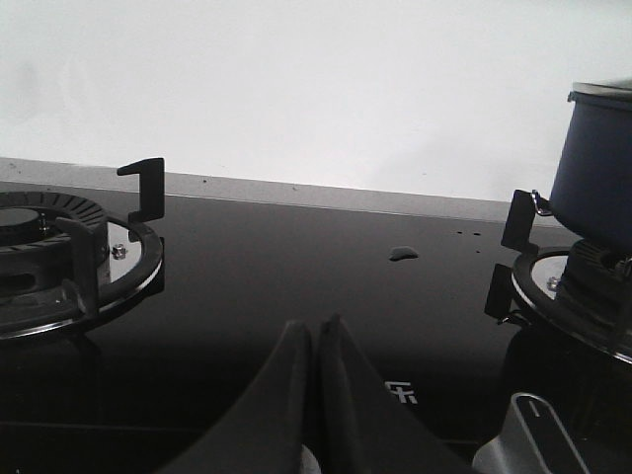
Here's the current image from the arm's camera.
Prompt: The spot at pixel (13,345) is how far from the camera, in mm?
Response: 253mm

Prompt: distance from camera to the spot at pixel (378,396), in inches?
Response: 3.2in

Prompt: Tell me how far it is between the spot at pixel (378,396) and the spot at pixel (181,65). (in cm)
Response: 49.9cm

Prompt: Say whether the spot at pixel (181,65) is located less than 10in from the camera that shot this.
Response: No

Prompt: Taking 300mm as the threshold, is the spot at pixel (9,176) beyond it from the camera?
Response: Yes

